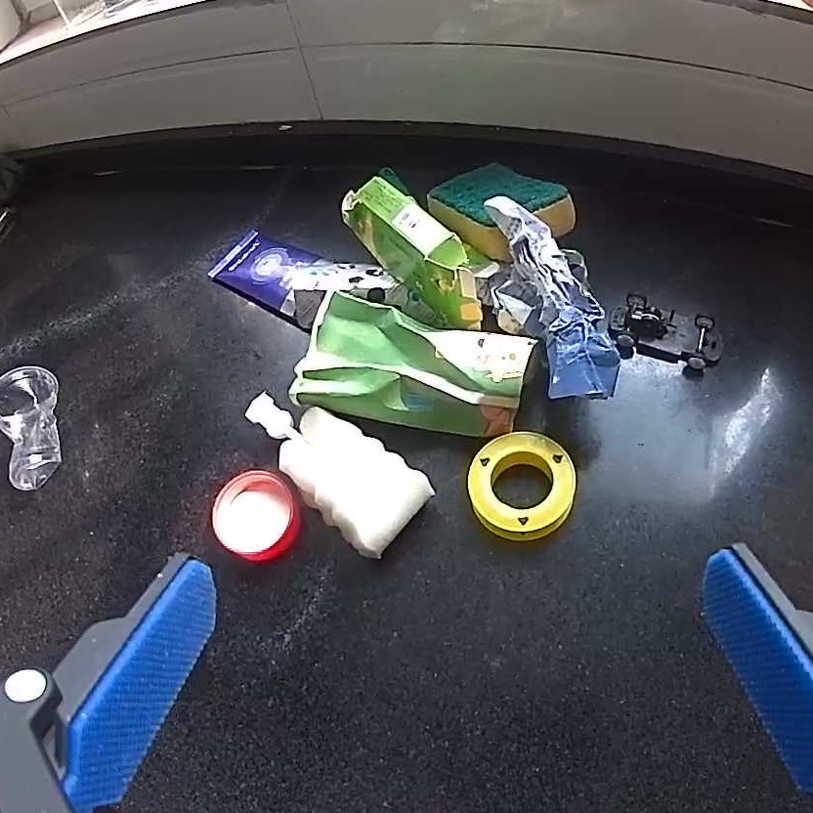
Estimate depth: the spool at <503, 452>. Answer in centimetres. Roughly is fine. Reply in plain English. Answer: Measured from the camera, the spool at <503, 452> is 32 centimetres away.
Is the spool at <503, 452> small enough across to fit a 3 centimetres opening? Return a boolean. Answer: False
